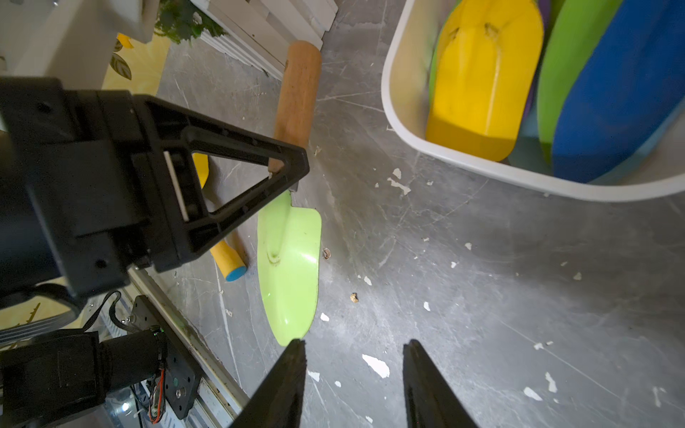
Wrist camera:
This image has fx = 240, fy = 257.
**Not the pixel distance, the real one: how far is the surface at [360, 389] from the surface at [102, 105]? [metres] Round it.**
Approximately 0.25 metres.

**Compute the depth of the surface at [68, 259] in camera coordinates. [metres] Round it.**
Looks like 0.07 metres.

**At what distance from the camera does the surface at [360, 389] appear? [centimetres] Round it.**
Roughly 22 centimetres.

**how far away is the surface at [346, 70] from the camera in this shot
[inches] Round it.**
Its depth is about 10 inches.

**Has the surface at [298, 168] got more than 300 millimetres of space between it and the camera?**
Nope.

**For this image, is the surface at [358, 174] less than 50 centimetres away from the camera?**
Yep.

